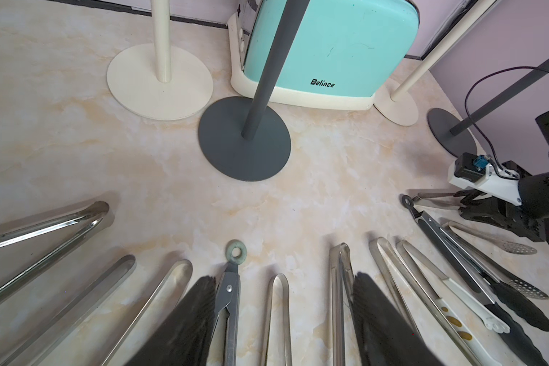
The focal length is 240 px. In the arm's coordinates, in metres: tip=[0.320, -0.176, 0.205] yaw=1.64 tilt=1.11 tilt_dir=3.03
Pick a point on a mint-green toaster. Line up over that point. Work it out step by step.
Mint-green toaster: at (359, 23)
Where the gripper would land: (216, 316)
Gap right in the picture ≈ 0.118 m
Gap up in the picture ≈ 0.297 m
Picture right, in the arm's axes = (cos(yaw), sin(yaw)) = (cos(1.64), sin(1.64)) = (-0.069, 0.998)
Picture up, in the arm's axes = (-sin(yaw), cos(yaw)) = (-0.998, -0.069)
Move = gap right × picture right + gap up × picture up = 0.118 × (-0.069, 0.998) + 0.297 × (-0.998, -0.069) = (-0.305, 0.097) m
Target = tip + move = (0.320, -0.176) + (-0.305, 0.097) = (0.015, -0.079) m
Distance to move = √((-0.305)² + 0.097²) = 0.320 m
Lined up already (within 0.02 m)? 0.320 ≥ 0.02, so no
